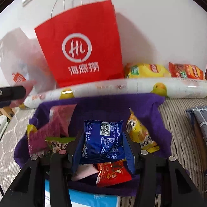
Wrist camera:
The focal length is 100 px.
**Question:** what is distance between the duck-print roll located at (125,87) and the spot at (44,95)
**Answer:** ~24.7 cm

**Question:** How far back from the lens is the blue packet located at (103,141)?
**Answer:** Depth: 10.3 cm.

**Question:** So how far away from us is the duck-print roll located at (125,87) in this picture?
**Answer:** It's roughly 23.2 cm from the lens.

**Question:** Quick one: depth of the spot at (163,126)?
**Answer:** About 15.3 cm from the camera.

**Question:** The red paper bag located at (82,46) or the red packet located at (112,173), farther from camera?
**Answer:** The red paper bag is farther.

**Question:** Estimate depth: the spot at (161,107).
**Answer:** Somewhere near 23.1 cm.

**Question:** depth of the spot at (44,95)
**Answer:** Estimated at 27.6 cm.

